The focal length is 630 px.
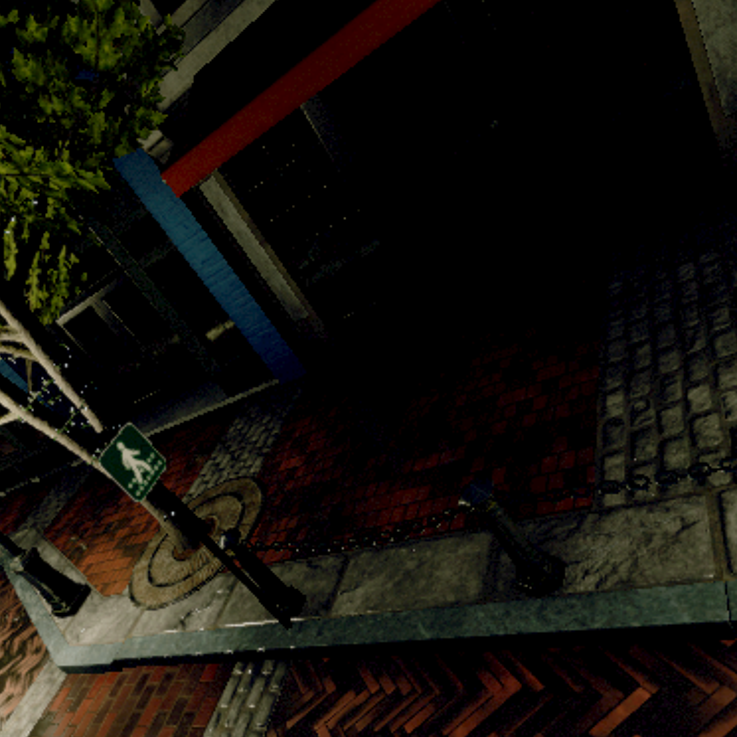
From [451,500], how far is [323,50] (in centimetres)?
347

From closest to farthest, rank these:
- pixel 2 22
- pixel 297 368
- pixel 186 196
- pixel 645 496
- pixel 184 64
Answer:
pixel 645 496 < pixel 2 22 < pixel 184 64 < pixel 186 196 < pixel 297 368

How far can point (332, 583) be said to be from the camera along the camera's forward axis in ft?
15.5

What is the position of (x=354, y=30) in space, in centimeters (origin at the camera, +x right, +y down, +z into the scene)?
(-14, -235, 490)

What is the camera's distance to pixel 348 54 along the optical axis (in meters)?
5.00

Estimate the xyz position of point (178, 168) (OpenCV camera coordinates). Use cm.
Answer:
(-173, -175, 584)

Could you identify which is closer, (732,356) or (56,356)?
(732,356)

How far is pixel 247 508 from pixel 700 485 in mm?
4200

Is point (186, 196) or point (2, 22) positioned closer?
point (2, 22)

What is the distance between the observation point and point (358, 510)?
5.39 m

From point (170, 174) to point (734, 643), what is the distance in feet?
18.0

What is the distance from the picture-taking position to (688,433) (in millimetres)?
4163

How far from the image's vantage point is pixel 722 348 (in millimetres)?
4667

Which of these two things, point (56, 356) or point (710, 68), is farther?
point (710, 68)

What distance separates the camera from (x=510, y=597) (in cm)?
377

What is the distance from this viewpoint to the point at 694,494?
3741 mm

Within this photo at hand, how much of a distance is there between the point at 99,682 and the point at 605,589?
4.73 meters

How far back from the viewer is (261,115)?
540 centimetres

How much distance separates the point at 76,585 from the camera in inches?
266

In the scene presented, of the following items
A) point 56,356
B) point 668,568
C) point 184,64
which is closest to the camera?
point 668,568

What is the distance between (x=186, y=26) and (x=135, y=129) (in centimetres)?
289

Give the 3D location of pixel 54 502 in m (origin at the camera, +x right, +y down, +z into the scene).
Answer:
(-5.59, 2.39, 10.47)

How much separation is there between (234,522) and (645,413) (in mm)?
3959
